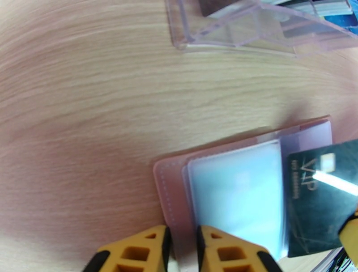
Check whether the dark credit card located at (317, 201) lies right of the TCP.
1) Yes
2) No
1) Yes
